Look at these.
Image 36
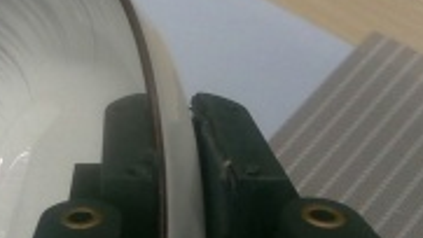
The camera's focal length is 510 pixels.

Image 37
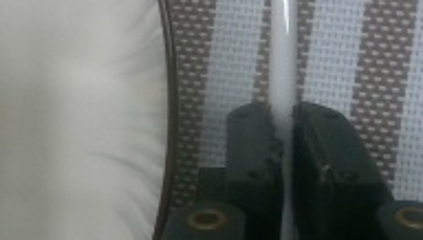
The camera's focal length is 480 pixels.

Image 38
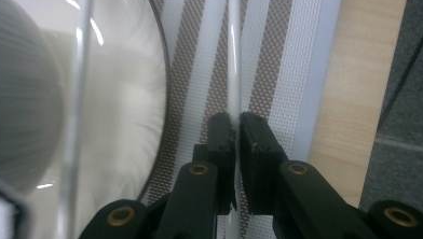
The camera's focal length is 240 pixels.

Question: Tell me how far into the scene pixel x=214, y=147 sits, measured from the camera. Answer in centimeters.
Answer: 7.7

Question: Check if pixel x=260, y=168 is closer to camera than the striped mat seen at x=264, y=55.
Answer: Yes

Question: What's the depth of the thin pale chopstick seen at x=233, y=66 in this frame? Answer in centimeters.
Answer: 12.3

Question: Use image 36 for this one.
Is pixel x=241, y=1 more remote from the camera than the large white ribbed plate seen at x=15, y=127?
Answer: Yes

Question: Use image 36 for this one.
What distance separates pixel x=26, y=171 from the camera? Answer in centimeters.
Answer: 20.3

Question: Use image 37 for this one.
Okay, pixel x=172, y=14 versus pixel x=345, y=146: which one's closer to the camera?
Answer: pixel x=345, y=146

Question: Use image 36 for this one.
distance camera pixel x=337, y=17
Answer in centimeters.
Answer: 43.8

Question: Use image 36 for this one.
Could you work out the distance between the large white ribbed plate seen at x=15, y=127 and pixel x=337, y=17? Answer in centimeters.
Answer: 30.8

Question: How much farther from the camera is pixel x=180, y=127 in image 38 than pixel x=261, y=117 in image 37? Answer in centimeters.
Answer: 3.9

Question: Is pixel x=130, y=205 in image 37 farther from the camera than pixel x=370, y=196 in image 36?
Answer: No

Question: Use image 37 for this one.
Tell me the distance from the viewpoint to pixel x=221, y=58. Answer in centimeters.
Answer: 11.3

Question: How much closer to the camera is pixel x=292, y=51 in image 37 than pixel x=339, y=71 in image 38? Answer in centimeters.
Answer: 2.6

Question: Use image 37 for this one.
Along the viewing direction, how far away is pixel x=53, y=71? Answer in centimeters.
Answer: 11.1

